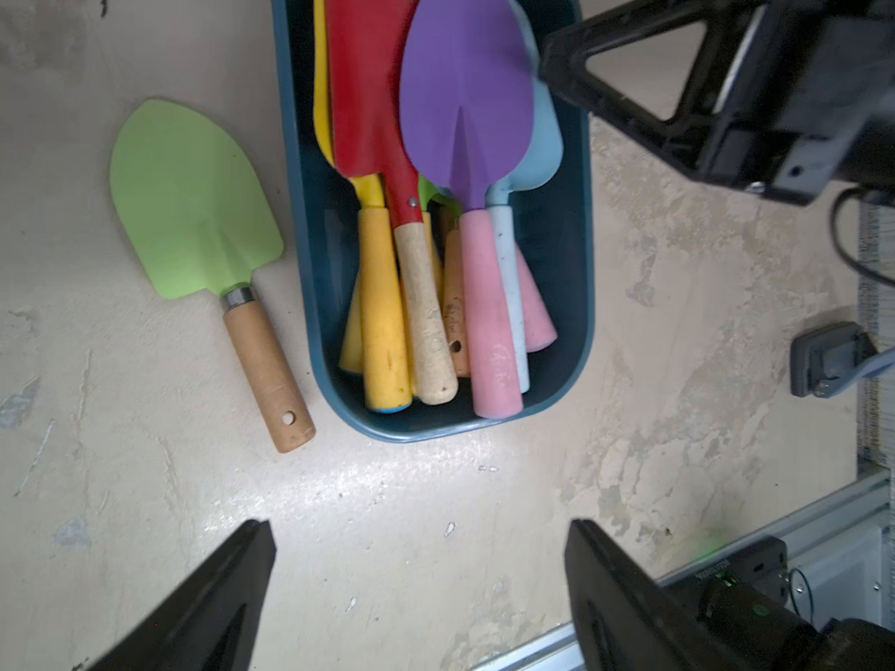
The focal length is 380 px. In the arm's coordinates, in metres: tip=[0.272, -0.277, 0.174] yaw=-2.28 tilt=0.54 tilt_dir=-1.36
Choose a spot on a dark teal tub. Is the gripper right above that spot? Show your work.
Dark teal tub: pixel (552, 211)
Going straight down, the gripper lands at: (357, 429)
Offset right in the picture ≈ 0.130 m
Offset up in the picture ≈ 0.111 m
Picture right, in the arm's axes = (cos(yaw), sin(yaw)) = (cos(-2.28), sin(-2.28)) = (-0.651, -0.759)
Picture up, in the arm's axes = (-sin(yaw), cos(yaw)) = (0.759, -0.651)
Move = offset right × picture right + offset up × picture up = 0.130 × (-0.651, -0.759) + 0.111 × (0.759, -0.651) = (0.000, -0.171) m
Goal = tip + move = (0.272, -0.277) + (0.000, -0.171) = (0.272, -0.448) m
Distance to move = √(0.000² + (-0.171)²) = 0.171 m
Lined up (within 0.02 m)? 0.171 ≥ 0.02, so no
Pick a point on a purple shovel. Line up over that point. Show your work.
Purple shovel: pixel (466, 75)
Going straight down, the gripper lands at: (357, 429)
Offset right in the picture ≈ 0.055 m
Offset up in the picture ≈ 0.162 m
Picture right, in the arm's axes = (cos(yaw), sin(yaw)) = (cos(-2.28), sin(-2.28)) = (-0.651, -0.759)
Picture up, in the arm's axes = (-sin(yaw), cos(yaw)) = (0.759, -0.651)
Move = offset right × picture right + offset up × picture up = 0.055 × (-0.651, -0.759) + 0.162 × (0.759, -0.651) = (0.087, -0.147) m
Goal = tip + move = (0.272, -0.277) + (0.087, -0.147) = (0.359, -0.424) m
Distance to move = √(0.087² + (-0.147)²) = 0.171 m
Already lined up (within 0.02 m)? 0.171 ≥ 0.02, so no
